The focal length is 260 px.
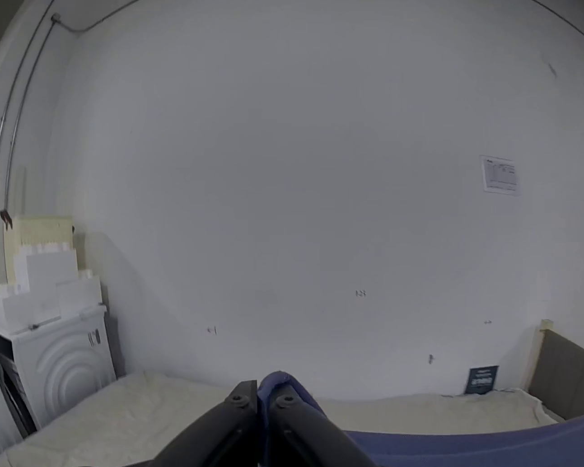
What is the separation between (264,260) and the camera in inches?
40.72

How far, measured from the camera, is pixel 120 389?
0.816 metres

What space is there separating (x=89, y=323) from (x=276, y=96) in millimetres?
1380

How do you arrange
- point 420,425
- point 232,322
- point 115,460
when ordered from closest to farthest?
point 115,460 → point 420,425 → point 232,322

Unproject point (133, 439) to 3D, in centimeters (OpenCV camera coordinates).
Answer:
(-51.7, 67.3, 54.3)

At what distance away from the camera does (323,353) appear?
981 millimetres

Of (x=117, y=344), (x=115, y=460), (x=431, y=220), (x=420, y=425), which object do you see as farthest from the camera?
(x=117, y=344)

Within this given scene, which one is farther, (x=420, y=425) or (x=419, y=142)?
(x=419, y=142)

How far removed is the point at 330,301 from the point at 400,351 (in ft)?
1.235

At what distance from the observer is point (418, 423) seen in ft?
2.284

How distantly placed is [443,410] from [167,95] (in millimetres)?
1946

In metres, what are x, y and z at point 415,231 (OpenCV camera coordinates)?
(0.487, -0.018, 0.944)

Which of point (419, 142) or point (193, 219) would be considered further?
point (193, 219)

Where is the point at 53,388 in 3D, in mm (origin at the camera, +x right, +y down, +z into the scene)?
(-1004, 620, 605)

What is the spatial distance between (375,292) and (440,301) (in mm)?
285

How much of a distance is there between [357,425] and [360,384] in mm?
227

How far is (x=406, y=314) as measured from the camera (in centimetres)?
93.7

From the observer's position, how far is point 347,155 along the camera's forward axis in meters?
0.995

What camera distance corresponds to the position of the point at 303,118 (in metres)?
1.026

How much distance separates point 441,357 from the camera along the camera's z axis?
898 millimetres

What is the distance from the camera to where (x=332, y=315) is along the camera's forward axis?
984mm

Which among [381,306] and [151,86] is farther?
[151,86]

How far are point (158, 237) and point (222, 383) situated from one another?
778 mm
